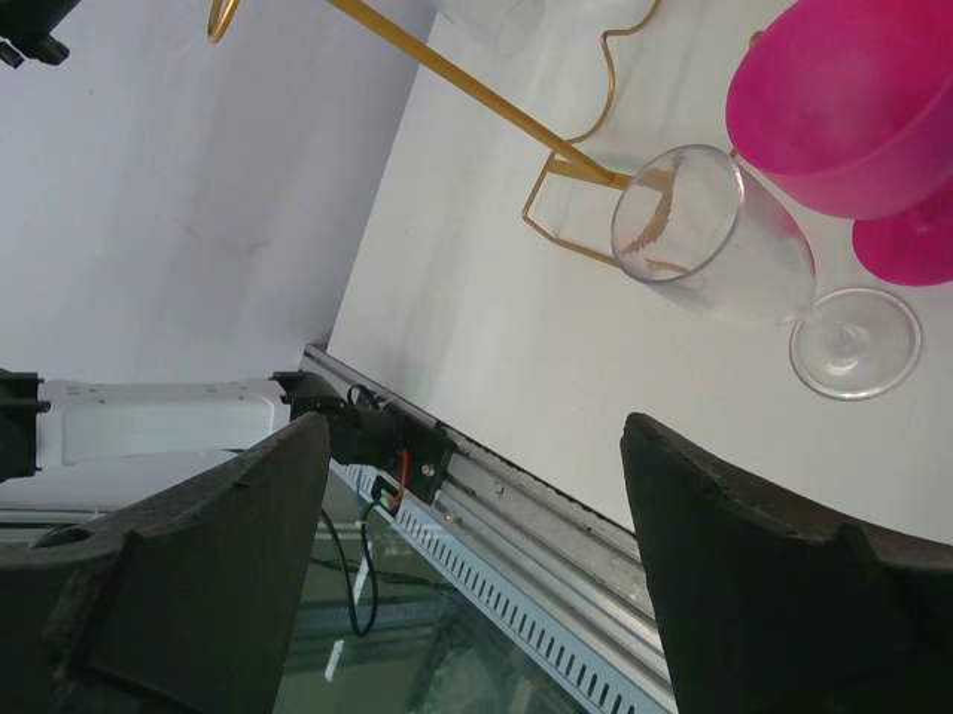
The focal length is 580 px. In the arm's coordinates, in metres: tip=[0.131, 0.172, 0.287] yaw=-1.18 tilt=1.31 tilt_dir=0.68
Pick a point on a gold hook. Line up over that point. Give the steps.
Gold hook: at (219, 26)
Going straight down, the gripper lands at: (835, 478)
Gap right in the picture ≈ -0.134 m
Gap up in the picture ≈ 0.203 m
Picture right, in the arm's axes = (cos(yaw), sin(yaw)) = (cos(-1.18), sin(-1.18)) = (0.381, -0.925)
Picture up, in the arm's axes = (-sin(yaw), cos(yaw)) = (0.925, 0.381)
Move = gap right · picture right + gap up · picture up = -0.134 · (0.381, -0.925) + 0.203 · (0.925, 0.381) = (0.137, 0.201) m
Goal = tip + move = (0.131, 0.172) + (0.137, 0.201) = (0.268, 0.373) m
Length of the move = √(0.137² + 0.201²) = 0.243 m
Lined up before the move (within 0.02 m)? 0.243 ≥ 0.02, so no
